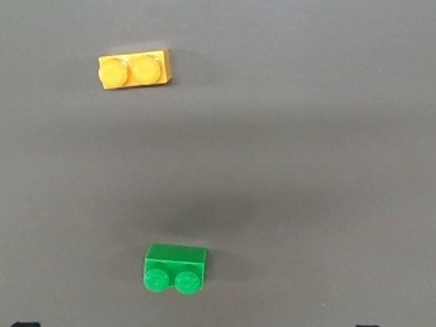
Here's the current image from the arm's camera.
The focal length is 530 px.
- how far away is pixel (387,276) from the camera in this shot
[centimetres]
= 60.1
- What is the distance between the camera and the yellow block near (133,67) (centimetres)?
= 50.7
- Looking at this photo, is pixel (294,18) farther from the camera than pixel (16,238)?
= No.
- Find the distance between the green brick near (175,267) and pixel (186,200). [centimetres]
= 7.2
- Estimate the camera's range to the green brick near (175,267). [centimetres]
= 56.1
